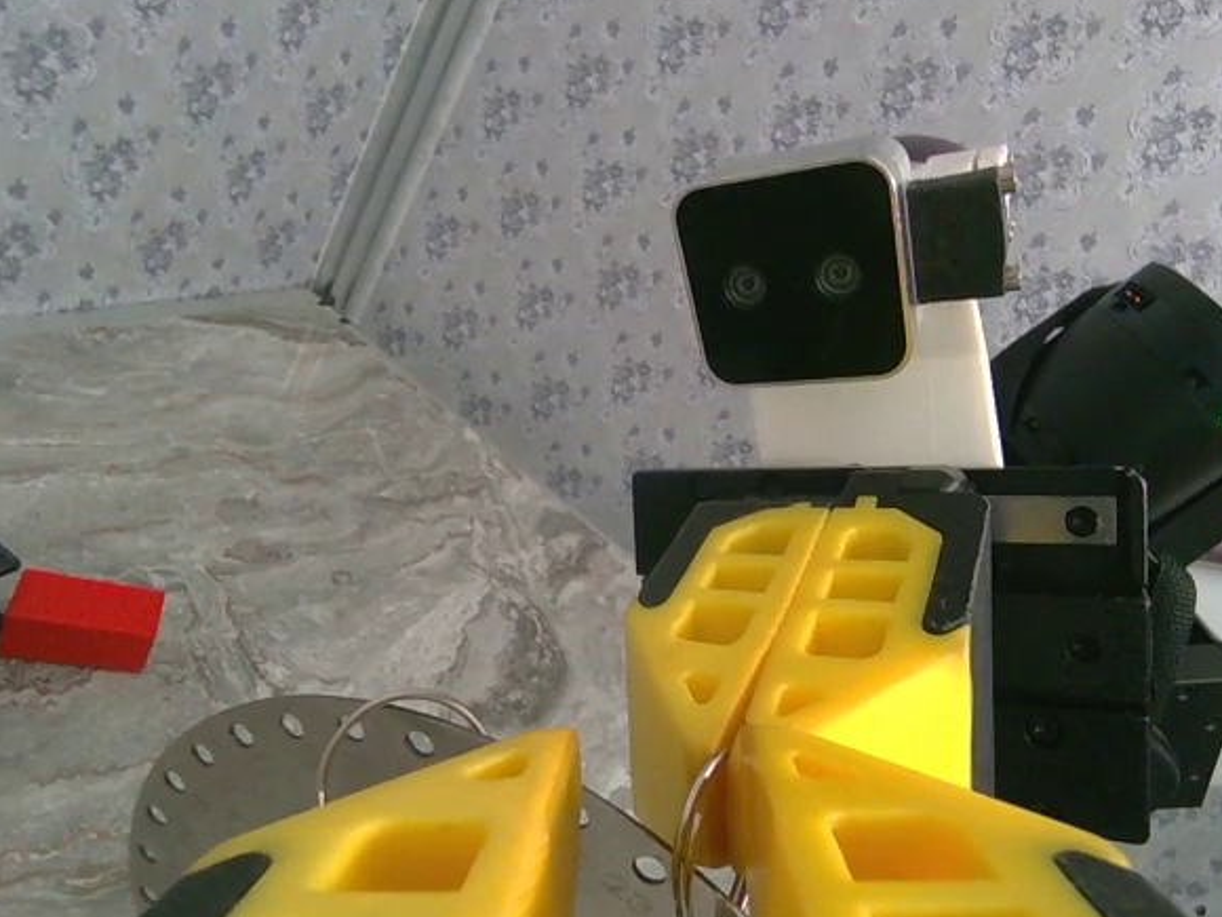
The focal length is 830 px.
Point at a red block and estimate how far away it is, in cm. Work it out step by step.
Position in the image: (62, 618)
Endpoints: (73, 665), (87, 578)
Span in the image = √((87 - 73)² + (665 - 578)²) = 88 px
True span ≈ 4.1 cm
Depth = focal length × true span / span in the image = 830 × 4.1 / 88 = 38.7 cm
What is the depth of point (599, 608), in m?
0.635
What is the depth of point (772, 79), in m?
0.649
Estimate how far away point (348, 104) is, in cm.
70.7
